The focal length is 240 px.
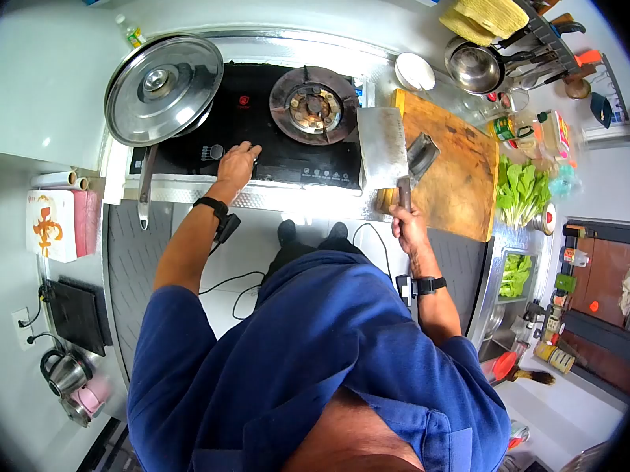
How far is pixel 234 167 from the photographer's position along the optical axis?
0.495 metres

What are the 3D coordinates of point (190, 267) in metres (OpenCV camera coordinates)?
(-0.194, 0.051, 0.341)

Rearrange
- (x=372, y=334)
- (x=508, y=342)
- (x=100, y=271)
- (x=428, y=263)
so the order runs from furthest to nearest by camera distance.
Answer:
1. (x=508, y=342)
2. (x=100, y=271)
3. (x=428, y=263)
4. (x=372, y=334)

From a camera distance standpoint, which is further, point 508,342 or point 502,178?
point 508,342

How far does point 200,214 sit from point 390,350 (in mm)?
369

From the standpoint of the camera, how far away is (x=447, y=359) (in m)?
0.236

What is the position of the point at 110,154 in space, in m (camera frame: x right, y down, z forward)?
(-0.652, -0.261, 0.533)

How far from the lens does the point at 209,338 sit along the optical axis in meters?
0.267

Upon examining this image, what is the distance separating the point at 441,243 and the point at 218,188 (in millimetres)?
1170

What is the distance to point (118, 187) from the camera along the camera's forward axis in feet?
1.823

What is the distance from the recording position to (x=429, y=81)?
0.613 meters

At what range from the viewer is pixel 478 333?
0.809 m

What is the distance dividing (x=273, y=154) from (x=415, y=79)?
543 mm

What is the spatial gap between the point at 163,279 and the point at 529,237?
1349 millimetres

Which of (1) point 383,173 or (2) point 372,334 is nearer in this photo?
(2) point 372,334

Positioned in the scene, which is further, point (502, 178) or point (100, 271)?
point (502, 178)

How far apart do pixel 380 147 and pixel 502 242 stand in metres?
0.743

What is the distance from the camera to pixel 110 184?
54.8cm

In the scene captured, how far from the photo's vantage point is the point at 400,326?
0.921 ft

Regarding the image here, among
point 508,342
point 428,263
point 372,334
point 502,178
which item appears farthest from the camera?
point 508,342

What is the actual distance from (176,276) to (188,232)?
80 mm

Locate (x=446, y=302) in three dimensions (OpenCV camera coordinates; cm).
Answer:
(27.2, 13.6, 43.1)

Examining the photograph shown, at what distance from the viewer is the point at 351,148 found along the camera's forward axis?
0.652 metres
